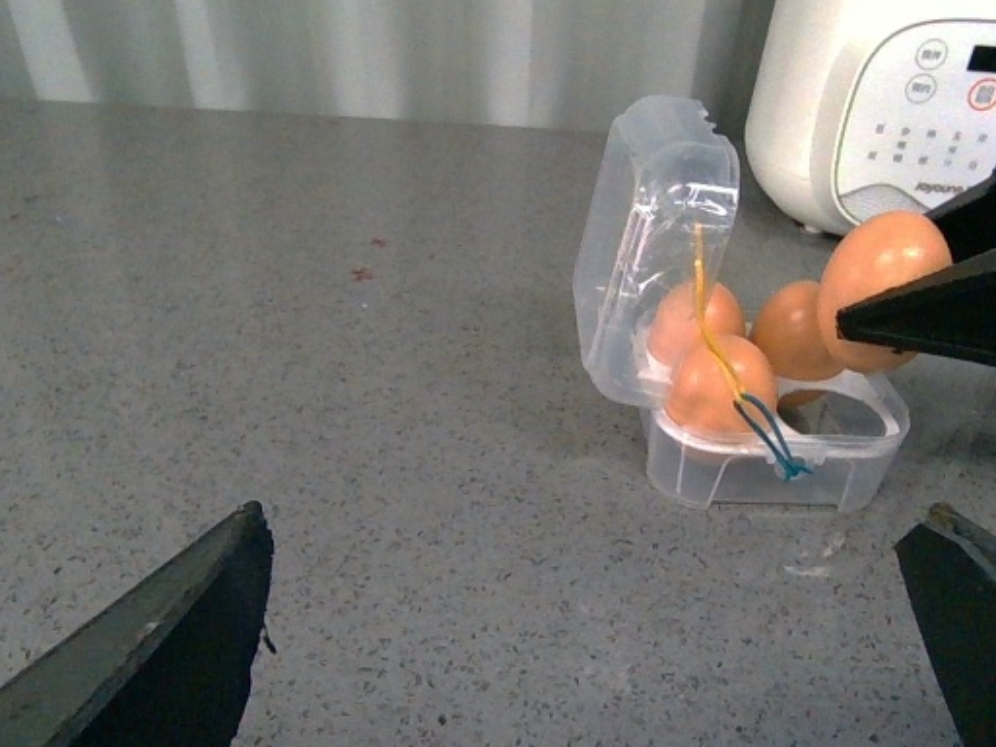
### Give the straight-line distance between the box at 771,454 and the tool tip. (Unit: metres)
~0.205 m

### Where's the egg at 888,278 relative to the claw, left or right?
right

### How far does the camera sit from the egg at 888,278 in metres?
~0.250 m

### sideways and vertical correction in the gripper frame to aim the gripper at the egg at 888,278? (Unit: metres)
right 0.112 m / down 0.030 m

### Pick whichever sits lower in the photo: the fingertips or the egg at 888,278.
the fingertips

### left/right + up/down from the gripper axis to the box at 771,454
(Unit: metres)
right 0.086 m / down 0.102 m

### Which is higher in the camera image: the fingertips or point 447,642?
the fingertips

